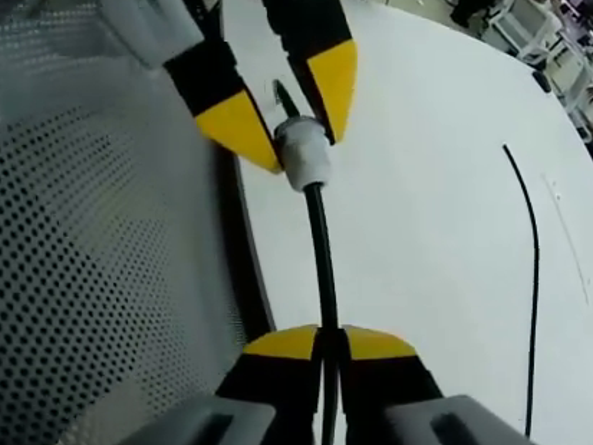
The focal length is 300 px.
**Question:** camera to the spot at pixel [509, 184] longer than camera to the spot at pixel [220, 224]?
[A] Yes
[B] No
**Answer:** A

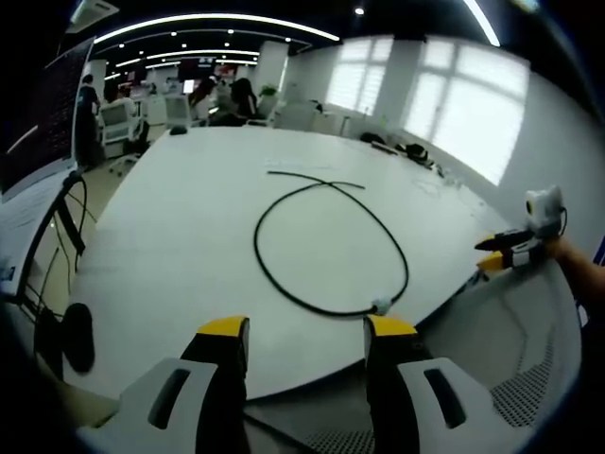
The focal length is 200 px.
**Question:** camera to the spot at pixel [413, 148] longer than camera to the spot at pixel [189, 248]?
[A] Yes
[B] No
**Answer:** A

